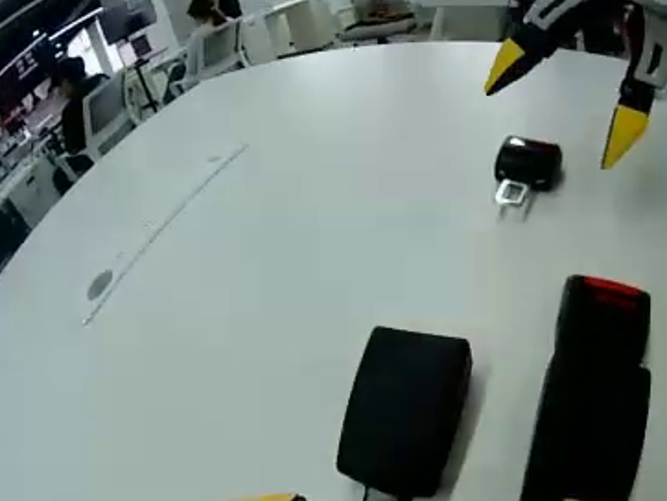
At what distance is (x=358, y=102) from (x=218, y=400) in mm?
398

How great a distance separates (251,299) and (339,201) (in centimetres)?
10.8

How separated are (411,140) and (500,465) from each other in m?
0.303

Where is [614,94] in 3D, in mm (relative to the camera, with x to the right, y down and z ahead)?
(335, -219, 374)

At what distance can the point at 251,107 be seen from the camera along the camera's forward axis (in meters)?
0.600

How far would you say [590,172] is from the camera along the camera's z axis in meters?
0.269

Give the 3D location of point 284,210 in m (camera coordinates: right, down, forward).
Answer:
(-0.042, -0.034, 0.333)

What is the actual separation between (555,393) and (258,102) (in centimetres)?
61.1

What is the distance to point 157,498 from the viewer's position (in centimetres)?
17.7

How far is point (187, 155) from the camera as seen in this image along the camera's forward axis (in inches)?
20.83

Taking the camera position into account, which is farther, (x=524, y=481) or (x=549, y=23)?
(x=549, y=23)

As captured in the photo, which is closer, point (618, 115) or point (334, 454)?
point (334, 454)

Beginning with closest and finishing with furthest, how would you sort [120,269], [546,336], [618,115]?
1. [546,336]
2. [618,115]
3. [120,269]

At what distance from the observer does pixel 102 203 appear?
0.534 metres

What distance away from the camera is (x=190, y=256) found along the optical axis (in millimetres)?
330

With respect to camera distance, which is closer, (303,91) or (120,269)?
(120,269)

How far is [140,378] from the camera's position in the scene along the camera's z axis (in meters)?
0.247

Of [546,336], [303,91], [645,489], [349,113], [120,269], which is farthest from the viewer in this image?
[303,91]

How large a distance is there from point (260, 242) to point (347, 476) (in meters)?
0.203

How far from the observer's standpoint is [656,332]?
156 millimetres

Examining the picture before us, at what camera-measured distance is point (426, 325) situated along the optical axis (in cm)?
20.8

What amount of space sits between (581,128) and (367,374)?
336 millimetres

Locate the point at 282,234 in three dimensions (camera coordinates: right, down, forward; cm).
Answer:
(-4.0, -1.3, 30.8)
